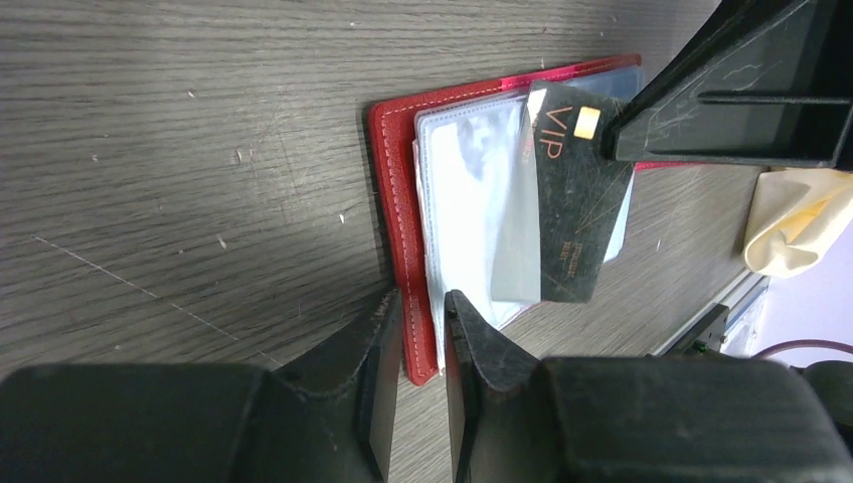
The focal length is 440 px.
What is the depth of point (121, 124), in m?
0.09
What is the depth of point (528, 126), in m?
0.16
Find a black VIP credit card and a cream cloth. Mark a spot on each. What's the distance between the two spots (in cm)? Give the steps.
Black VIP credit card: at (581, 180), depth ≈ 17.0 cm
Cream cloth: at (801, 215), depth ≈ 39.7 cm
Difference across the image ≈ 28.6 cm
Depth difference = 39.7 - 17.0 = 22.7 cm
Distance = sqrt(difference across the image^2 + depth difference^2) = sqrt(28.6^2 + 22.7^2) = 36.5 cm
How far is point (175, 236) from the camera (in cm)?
10.2
